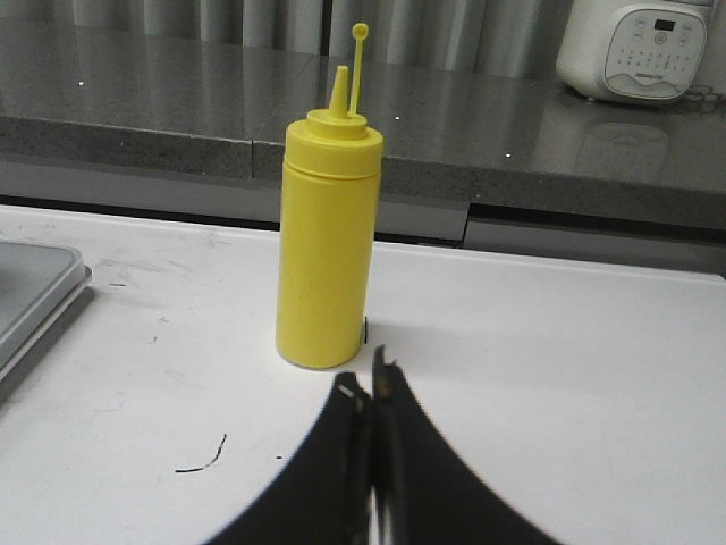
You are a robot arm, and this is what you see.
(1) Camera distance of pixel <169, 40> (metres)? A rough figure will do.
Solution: 1.05m
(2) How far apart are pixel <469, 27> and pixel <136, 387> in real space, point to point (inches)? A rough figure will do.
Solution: 38in
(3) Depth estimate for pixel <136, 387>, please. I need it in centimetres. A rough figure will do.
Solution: 36cm
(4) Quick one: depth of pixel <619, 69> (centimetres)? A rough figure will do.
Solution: 88cm
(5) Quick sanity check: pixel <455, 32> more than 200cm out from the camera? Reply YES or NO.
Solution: NO
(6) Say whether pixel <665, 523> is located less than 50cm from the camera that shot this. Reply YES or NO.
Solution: YES
